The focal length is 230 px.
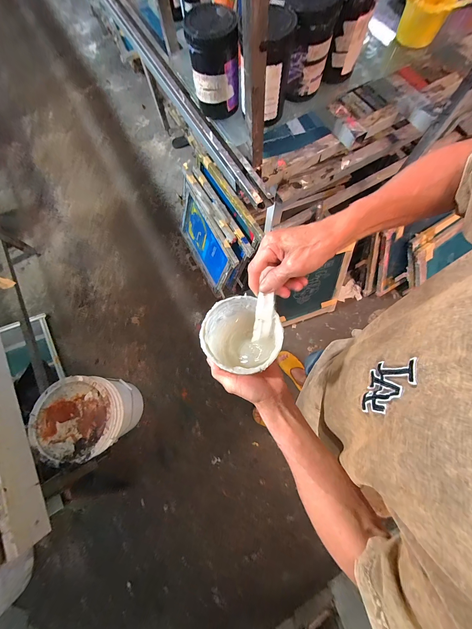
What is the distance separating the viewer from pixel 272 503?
3.407 feet

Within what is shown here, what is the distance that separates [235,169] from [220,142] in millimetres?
96

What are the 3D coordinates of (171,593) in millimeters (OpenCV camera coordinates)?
(-258, 1116, 935)

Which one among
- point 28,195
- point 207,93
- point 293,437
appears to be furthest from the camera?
point 28,195

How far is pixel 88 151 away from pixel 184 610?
2.446 metres

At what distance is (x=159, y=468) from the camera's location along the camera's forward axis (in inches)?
41.24

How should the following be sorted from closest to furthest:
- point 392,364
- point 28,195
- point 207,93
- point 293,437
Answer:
point 392,364
point 293,437
point 207,93
point 28,195

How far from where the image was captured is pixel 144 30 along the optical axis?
702 millimetres

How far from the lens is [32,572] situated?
92.9 cm

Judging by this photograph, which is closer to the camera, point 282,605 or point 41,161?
point 282,605

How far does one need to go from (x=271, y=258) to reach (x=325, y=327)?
103.3cm

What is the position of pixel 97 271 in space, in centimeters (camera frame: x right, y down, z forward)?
(-80.3, -25.2, 133.5)

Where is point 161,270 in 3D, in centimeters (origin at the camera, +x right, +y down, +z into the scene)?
(-42.9, -25.5, 131.6)

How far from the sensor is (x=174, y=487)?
1.043 m

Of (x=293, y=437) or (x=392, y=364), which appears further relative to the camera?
(x=293, y=437)

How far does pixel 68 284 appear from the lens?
130.8 cm

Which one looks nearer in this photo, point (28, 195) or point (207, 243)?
point (207, 243)

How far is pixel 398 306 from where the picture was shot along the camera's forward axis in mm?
320

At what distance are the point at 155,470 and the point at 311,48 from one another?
145.9cm

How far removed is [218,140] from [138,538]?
147.9cm

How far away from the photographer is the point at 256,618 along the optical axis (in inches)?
35.67

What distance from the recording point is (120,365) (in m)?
1.196

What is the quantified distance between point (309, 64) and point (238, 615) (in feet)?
5.743
